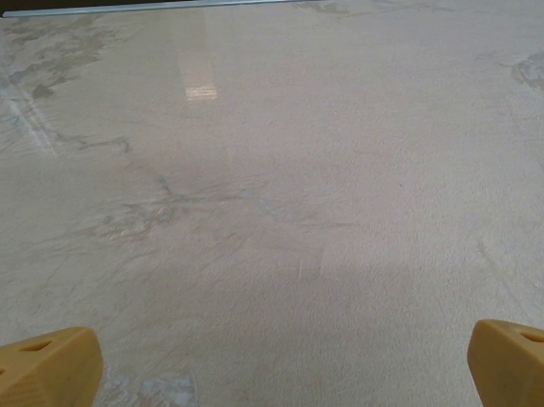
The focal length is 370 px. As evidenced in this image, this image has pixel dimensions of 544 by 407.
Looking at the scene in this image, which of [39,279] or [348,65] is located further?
[348,65]

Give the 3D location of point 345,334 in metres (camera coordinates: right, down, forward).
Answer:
(0.032, 0.057, 0.161)

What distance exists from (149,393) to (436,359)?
0.119m

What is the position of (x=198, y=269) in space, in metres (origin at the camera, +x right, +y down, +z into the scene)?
(-0.036, 0.033, 0.184)

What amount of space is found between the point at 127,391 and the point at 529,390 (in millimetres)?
141

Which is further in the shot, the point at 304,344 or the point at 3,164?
the point at 3,164

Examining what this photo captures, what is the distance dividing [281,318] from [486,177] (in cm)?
14.6

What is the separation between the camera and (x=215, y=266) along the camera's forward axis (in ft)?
0.606

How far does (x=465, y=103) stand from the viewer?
0.257m

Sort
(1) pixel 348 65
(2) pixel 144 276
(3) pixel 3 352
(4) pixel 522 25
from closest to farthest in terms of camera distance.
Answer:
(3) pixel 3 352, (2) pixel 144 276, (1) pixel 348 65, (4) pixel 522 25

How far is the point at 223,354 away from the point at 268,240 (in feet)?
0.196

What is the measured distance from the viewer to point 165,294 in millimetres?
177

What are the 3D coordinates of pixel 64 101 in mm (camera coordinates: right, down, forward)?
(-155, -76, 277)

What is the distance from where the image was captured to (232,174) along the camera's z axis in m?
0.223

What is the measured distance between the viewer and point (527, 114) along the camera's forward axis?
0.809ft

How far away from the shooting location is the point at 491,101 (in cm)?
25.7

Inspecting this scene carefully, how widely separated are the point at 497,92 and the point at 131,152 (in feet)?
0.847

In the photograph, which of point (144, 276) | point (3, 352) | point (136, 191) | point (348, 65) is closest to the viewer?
point (3, 352)

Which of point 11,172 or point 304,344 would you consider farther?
point 11,172

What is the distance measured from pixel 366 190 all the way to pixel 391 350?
89 mm

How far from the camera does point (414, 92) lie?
0.873 feet

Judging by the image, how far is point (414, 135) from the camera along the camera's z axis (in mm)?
238

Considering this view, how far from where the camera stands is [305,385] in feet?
0.488
